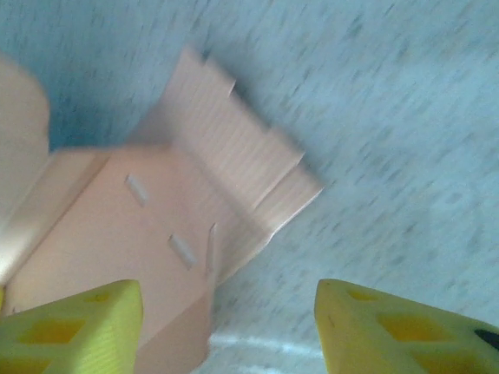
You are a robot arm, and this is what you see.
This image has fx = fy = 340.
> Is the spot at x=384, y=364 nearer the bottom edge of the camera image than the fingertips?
Yes.
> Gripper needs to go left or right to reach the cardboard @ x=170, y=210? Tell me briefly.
Should be left.
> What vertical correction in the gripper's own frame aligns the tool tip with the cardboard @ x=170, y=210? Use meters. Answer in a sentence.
The gripper should go 0.033 m down.
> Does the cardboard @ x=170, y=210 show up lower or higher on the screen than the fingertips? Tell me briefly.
The cardboard @ x=170, y=210 is higher in the photo.
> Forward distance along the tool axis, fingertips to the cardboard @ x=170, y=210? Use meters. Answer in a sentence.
It's 0.094 m.
